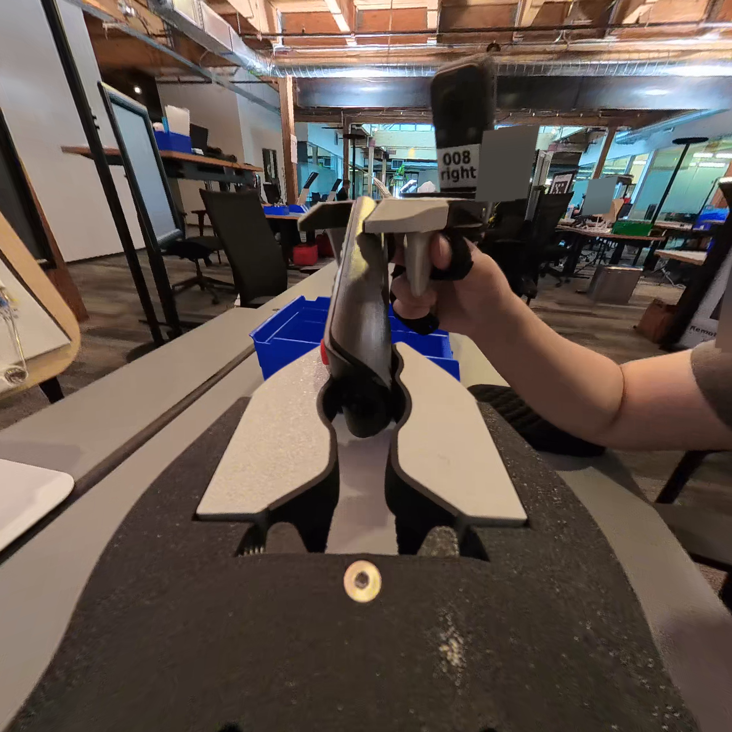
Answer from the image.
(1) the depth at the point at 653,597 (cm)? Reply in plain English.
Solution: The depth is 25.1 cm.
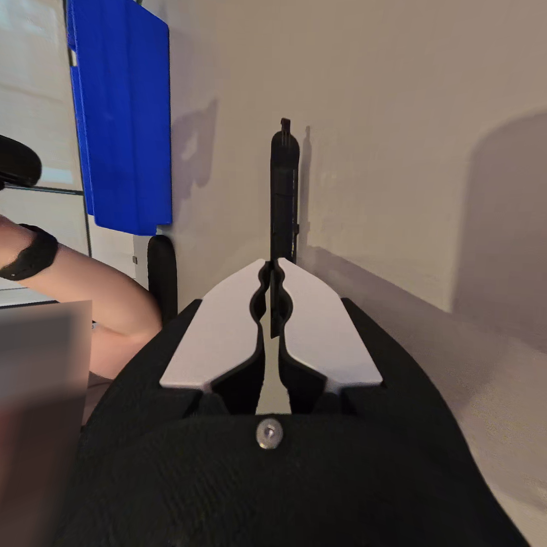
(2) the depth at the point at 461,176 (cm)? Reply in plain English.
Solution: The depth is 9.3 cm.
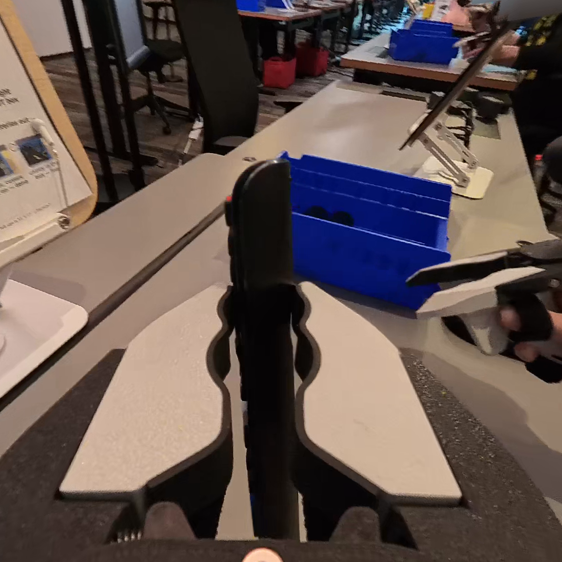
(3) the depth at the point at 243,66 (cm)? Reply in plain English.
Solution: The depth is 155.3 cm.
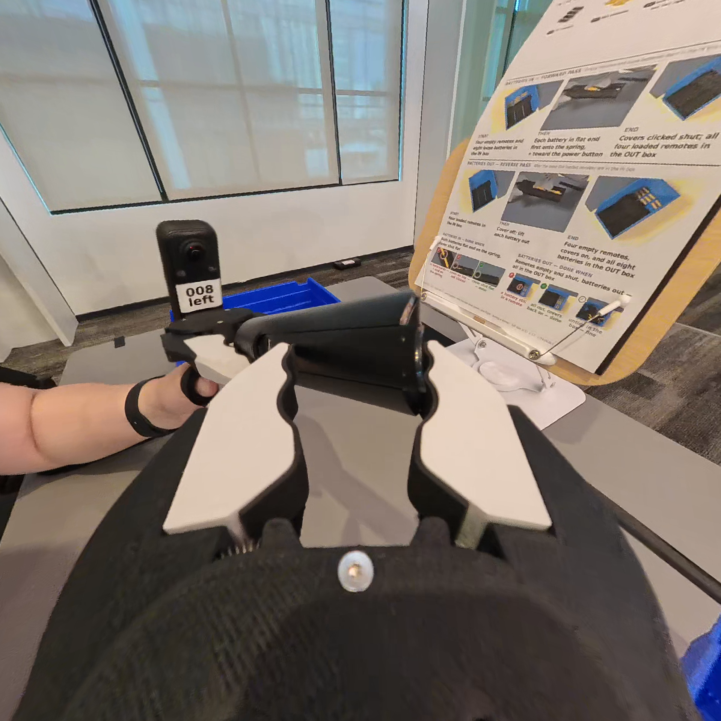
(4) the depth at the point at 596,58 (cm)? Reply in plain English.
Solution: The depth is 31.6 cm.
